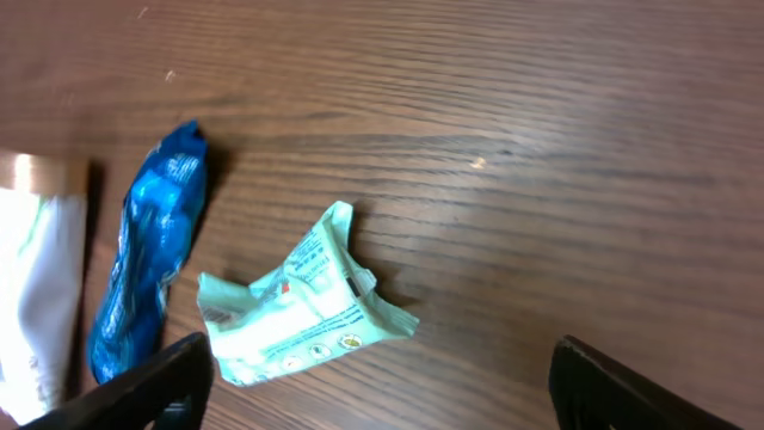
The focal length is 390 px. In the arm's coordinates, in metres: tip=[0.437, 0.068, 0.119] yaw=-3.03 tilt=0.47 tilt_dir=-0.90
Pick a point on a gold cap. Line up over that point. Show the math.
Gold cap: pixel (32, 173)
Spot straight below the gripper: (439, 269)
Offset right in the image ≈ -0.259 m
Offset up in the image ≈ 0.055 m
Image right, in the arm's axes = (cos(yaw), sin(yaw)) = (cos(-3.03), sin(-3.03)) = (-0.994, -0.111)
Image up, in the arm's axes = (-sin(yaw), cos(yaw)) = (0.111, -0.994)
Move = offset right · image right + offset up · image up = -0.259 · (-0.994, -0.111) + 0.055 · (0.111, -0.994) = (0.264, -0.026) m
New position = tip + move = (0.437, 0.068) + (0.264, -0.026) = (0.701, 0.042) m
Distance to move = √(0.264² + (-0.026)²) = 0.265 m
Already lined up (within 0.02 m)? 0.265 ≥ 0.02, so no
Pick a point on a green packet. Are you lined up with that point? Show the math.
Green packet: pixel (308, 314)
Spot straight below the gripper: (439, 269)
Offset right in the image ≈ -0.058 m
Offset up in the image ≈ -0.019 m
Image right, in the arm's axes = (cos(yaw), sin(yaw)) = (cos(-3.03), sin(-3.03)) = (-0.994, -0.111)
Image up, in the arm's axes = (-sin(yaw), cos(yaw)) = (0.111, -0.994)
Move = offset right · image right + offset up · image up = -0.058 · (-0.994, -0.111) + (-0.019) · (0.111, -0.994) = (0.056, 0.025) m
New position = tip + move = (0.437, 0.068) + (0.056, 0.025) = (0.493, 0.093) m
Distance to move = √(0.056² + 0.025²) = 0.061 m
Lined up (within 0.02 m)? 0.061 ≥ 0.02, so no
